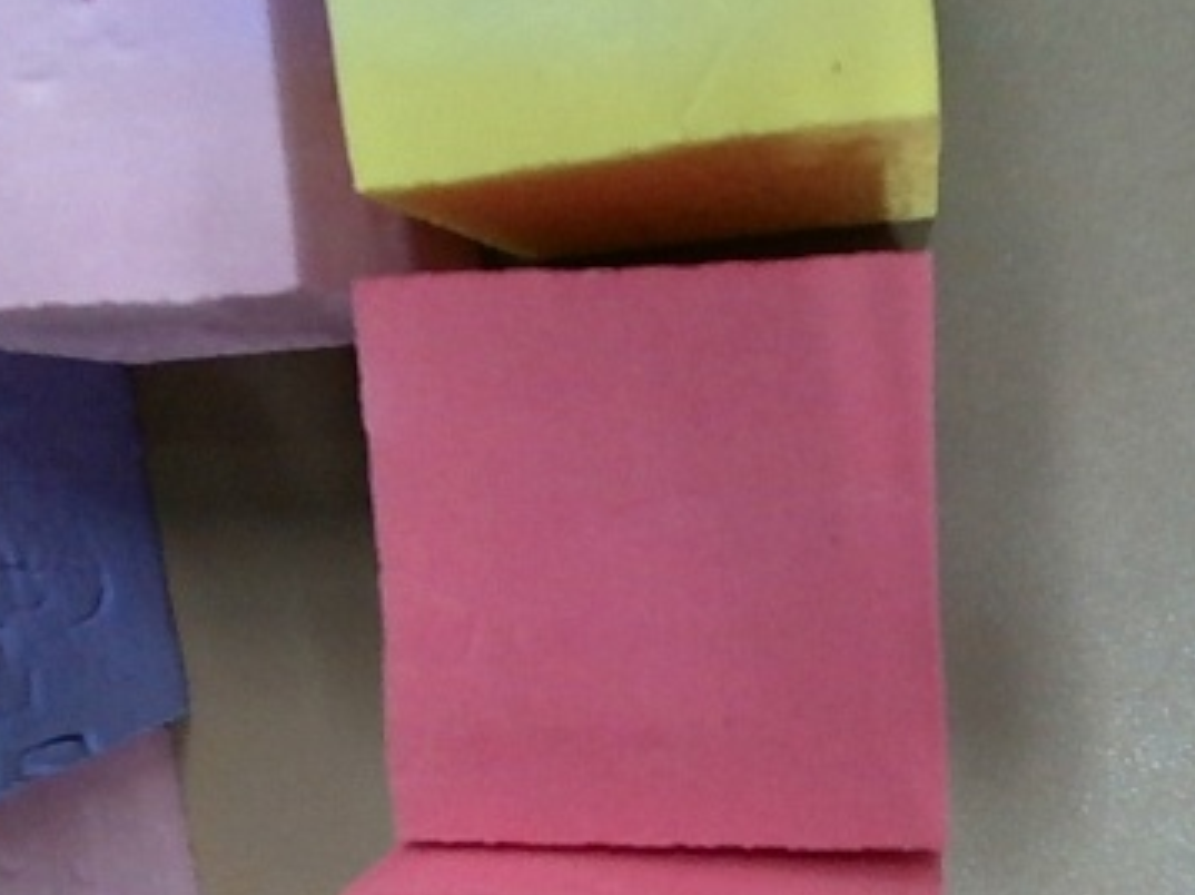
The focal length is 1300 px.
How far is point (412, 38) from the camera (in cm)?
12.6
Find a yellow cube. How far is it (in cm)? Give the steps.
Location: (635, 21)
Edges: (332, 15), (932, 15)
Apparent size = 932 − 332 = 600 px
True size ≈ 5.9 cm
Distance from the camera = focal length × true size ÷ apparent size = 1300 × 5.9 ÷ 600 = 12.8 cm
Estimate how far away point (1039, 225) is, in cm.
17.8
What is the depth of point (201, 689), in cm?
20.3
